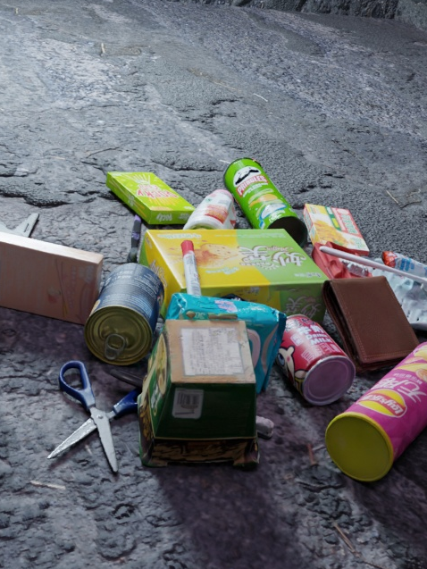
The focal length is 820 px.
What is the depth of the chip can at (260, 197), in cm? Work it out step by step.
Edges: (237, 159), (302, 246)
Physical size parallel to the image plane ≈ 17.3 cm
Apparent size = sqrt((302 - 237)^2 + (246 - 159)^2) = 109 px
Depth = focal length * physical size / apparent size = 820 * 17.3 / 109 = 130.1 cm
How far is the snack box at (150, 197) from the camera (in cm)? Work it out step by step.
Edges: (117, 171), (182, 224)
Physical size parallel to the image plane ≈ 13.4 cm
Apparent size = sqrt((182 - 117)^2 + (224 - 171)^2) = 84 px
Depth = focal length * physical size / apparent size = 820 * 13.4 / 84 = 130.8 cm
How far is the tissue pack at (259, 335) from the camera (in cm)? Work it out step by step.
Edges: (164, 316), (277, 353)
Physical size parallel to the image plane ≈ 12.9 cm
Apparent size = sqrt((277 - 164)^2 + (353 - 316)^2) = 119 px
Depth = focal length * physical size / apparent size = 820 * 12.9 / 119 = 88.9 cm
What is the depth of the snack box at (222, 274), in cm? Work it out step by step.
Edges: (139, 257), (327, 279)
Physical size parallel to the image plane ≈ 24.5 cm
Apparent size = sqrt((327 - 139)^2 + (279 - 257)^2) = 189 px
Depth = focal length * physical size / apparent size = 820 * 24.5 / 189 = 106.3 cm
